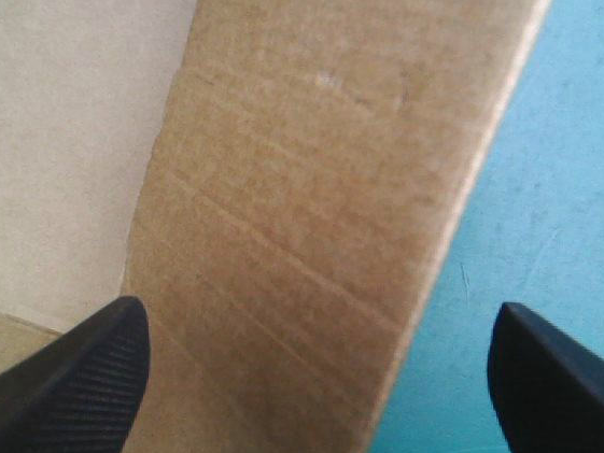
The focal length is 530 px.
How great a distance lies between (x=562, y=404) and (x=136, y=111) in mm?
169

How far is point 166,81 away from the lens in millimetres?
196

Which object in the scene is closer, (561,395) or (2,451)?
(2,451)

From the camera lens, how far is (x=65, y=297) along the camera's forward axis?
8.61 inches

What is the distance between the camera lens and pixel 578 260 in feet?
0.652

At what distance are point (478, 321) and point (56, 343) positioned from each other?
15.7 centimetres

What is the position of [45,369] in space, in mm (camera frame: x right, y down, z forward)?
(-41, 23, 89)

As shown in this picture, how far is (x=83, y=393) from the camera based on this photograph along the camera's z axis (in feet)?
0.309

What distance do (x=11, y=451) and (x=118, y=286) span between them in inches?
5.81

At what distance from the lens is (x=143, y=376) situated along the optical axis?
0.399 feet

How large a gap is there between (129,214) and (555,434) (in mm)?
165

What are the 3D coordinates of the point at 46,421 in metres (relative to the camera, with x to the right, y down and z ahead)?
(-0.038, 0.029, 0.082)

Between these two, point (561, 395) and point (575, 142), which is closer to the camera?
point (561, 395)

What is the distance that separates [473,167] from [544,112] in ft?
0.406

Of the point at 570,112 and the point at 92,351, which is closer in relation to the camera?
the point at 92,351

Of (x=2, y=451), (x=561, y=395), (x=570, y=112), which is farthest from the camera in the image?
(x=570, y=112)

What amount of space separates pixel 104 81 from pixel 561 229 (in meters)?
0.178

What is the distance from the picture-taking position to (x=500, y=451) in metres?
0.218

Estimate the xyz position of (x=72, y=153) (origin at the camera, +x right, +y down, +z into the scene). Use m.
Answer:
(-0.088, -0.028, 0.206)

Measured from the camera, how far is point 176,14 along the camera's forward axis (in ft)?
0.625

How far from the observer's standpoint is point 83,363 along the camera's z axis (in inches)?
3.68

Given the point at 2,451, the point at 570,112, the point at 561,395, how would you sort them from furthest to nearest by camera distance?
the point at 570,112 > the point at 561,395 > the point at 2,451

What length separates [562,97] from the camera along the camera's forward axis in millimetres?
187
